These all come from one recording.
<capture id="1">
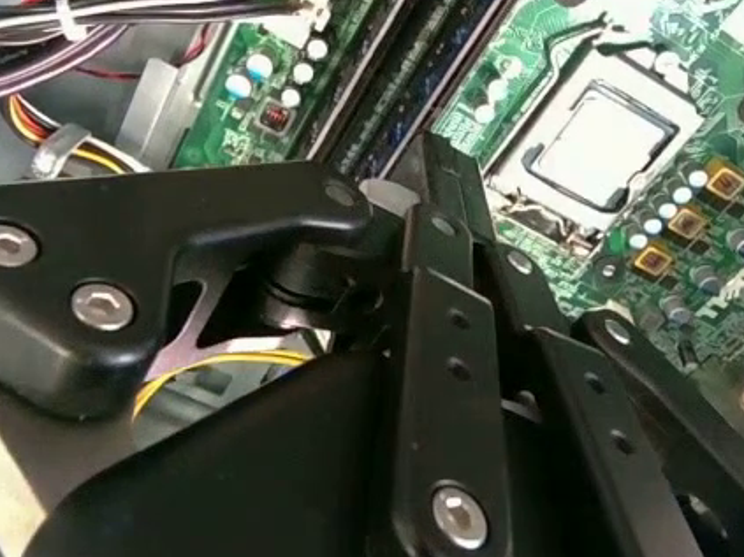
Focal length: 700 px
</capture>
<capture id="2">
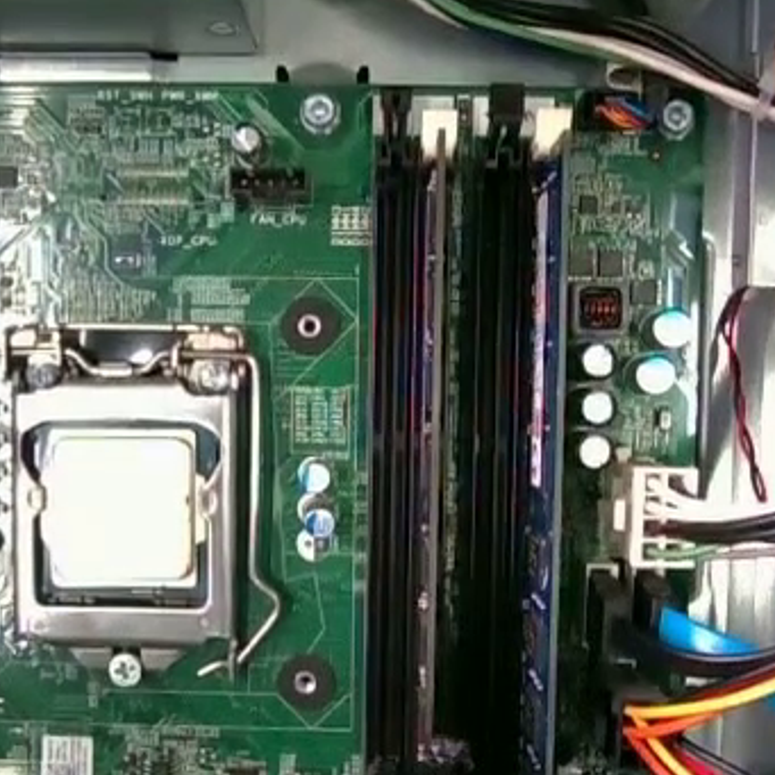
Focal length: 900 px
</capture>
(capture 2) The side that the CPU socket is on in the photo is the left.
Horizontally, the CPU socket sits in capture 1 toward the right.
